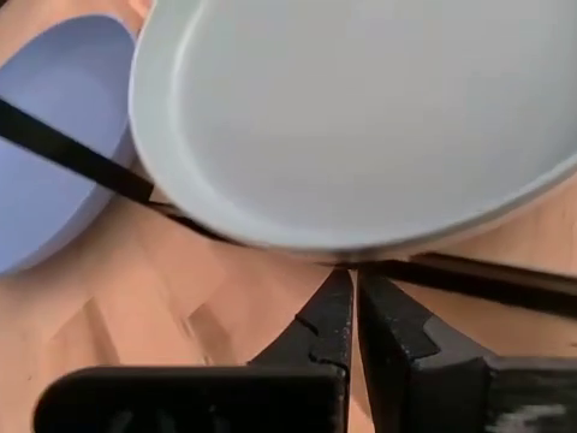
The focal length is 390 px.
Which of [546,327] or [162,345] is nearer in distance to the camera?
[546,327]

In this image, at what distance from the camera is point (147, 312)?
0.209m

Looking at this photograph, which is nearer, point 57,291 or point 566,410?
point 566,410

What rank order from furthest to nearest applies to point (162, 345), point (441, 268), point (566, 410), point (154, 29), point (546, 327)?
point (162, 345) > point (154, 29) > point (441, 268) > point (546, 327) > point (566, 410)

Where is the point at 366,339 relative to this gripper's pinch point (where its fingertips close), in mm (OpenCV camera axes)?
(-1, 9, -23)

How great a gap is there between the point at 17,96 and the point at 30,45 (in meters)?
0.041

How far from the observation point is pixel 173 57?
7.07 inches

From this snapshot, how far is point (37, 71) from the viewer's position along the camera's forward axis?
12.47 inches

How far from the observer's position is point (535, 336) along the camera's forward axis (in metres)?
0.129

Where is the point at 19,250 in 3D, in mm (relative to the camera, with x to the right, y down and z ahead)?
(-178, 23, 270)

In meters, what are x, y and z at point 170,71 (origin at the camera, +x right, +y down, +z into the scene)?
(-0.052, -0.064, 0.177)

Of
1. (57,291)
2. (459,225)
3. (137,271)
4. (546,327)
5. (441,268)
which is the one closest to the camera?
(459,225)

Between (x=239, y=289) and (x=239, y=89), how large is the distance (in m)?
0.092

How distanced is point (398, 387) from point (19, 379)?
250 mm

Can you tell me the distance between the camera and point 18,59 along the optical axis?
318 mm

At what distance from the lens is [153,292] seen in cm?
21.2

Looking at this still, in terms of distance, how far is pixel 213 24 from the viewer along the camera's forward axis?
0.183 m

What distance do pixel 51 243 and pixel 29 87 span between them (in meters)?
0.162

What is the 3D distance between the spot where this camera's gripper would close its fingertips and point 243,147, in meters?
0.075

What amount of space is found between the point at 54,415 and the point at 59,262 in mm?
251

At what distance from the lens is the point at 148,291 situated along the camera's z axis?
0.702 feet

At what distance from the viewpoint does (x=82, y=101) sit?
0.302 m

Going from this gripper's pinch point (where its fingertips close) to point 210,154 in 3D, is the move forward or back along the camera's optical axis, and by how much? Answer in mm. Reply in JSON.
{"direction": "forward", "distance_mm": 51}

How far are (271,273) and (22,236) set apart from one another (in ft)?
0.640

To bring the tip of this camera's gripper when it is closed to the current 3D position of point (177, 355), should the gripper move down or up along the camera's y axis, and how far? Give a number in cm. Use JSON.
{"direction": "down", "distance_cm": 4.8}

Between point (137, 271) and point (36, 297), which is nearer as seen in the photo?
point (137, 271)

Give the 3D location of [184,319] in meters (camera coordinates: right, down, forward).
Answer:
(-0.051, 0.051, 0.197)
